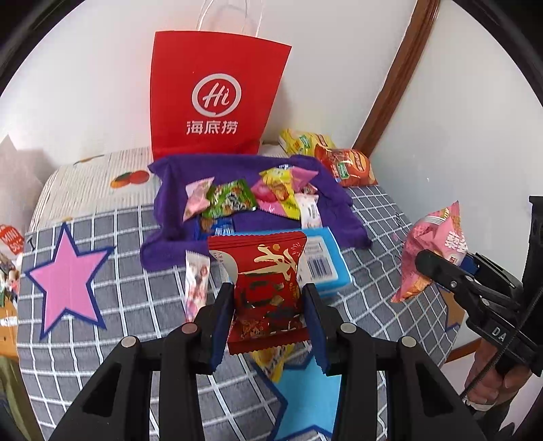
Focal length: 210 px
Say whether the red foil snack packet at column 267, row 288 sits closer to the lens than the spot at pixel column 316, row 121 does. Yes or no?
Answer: yes
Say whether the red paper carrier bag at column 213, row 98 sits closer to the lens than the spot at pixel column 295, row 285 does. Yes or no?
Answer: no
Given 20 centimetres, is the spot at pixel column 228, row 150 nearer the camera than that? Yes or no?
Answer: no
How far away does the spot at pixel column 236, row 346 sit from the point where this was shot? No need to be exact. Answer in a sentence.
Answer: Looking through the camera, the spot at pixel column 236, row 346 is about 11 centimetres away.
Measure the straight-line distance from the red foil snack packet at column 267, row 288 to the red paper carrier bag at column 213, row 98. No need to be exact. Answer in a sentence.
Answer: The red paper carrier bag at column 213, row 98 lies at a distance from the red foil snack packet at column 267, row 288 of about 33 centimetres.
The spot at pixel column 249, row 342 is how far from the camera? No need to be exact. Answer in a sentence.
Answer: The estimated depth of the spot at pixel column 249, row 342 from the camera is 10 centimetres.
